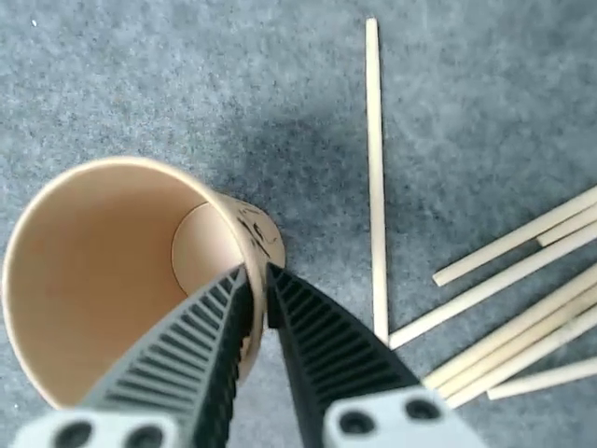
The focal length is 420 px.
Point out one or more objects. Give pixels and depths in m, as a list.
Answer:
- paper cup (93, 270): 0.159 m

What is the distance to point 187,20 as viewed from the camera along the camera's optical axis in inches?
7.76

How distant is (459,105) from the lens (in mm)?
175

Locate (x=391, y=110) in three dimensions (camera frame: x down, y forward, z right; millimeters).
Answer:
(-49, 181, 41)

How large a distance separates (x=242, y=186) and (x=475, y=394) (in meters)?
0.133

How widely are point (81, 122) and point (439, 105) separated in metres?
0.168

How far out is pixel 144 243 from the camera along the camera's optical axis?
0.587ft

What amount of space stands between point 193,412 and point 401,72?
156mm

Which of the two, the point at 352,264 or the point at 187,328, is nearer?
the point at 187,328

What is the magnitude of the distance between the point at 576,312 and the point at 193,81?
0.626 ft

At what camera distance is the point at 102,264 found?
162 millimetres

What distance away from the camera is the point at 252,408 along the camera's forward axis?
0.643ft

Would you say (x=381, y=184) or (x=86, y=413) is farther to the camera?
(x=381, y=184)

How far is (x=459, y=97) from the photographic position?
6.89 inches

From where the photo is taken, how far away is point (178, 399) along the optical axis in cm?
8.0

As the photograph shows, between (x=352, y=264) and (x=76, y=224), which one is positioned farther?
(x=352, y=264)

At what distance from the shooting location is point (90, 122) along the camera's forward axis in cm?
20.7

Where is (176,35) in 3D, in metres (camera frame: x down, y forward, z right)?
(-0.088, 0.198, -0.056)
